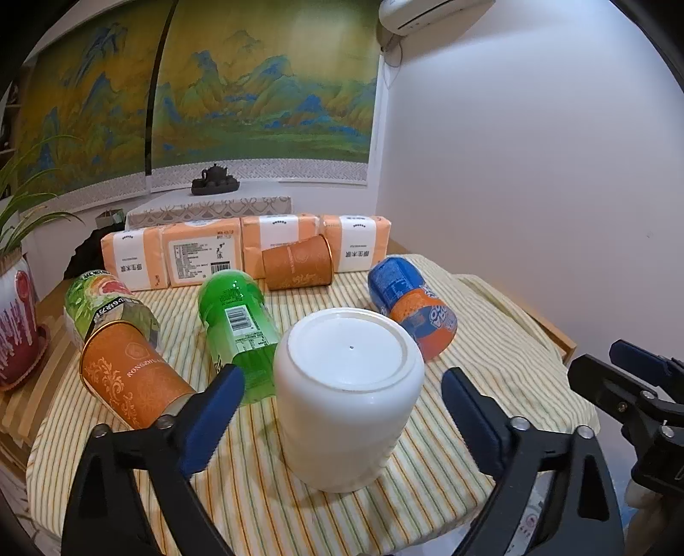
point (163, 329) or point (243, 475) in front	Point (243, 475).
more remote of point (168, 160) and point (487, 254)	Point (168, 160).
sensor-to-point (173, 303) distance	28.8cm.
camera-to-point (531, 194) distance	69.6cm.
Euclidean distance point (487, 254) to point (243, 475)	107.4cm.
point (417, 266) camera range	46.1cm.
